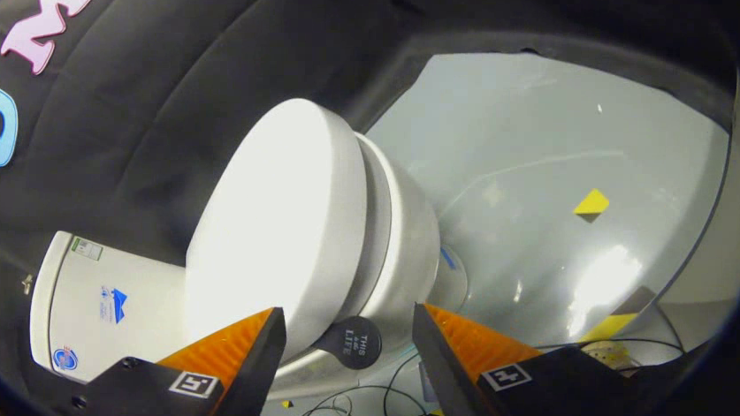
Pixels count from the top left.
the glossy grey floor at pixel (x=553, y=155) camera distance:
16.6 inches
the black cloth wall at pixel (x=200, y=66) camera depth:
23.5 inches
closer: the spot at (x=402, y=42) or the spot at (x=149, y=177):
the spot at (x=149, y=177)
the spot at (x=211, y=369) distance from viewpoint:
3.1 inches
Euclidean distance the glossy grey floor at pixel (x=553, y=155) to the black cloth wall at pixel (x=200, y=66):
33.9 inches
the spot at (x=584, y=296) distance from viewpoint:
11.9 inches
